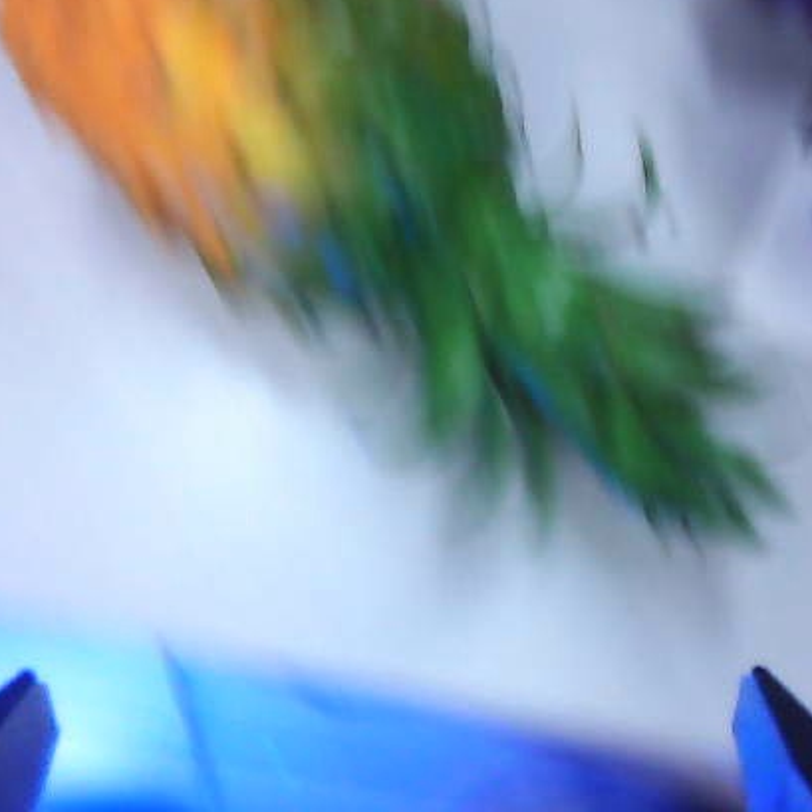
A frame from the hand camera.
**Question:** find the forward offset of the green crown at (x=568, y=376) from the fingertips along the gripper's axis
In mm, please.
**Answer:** 108 mm.

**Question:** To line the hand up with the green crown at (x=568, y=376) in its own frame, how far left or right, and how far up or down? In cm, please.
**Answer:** Right: 2.7 cm / down: 3.4 cm.

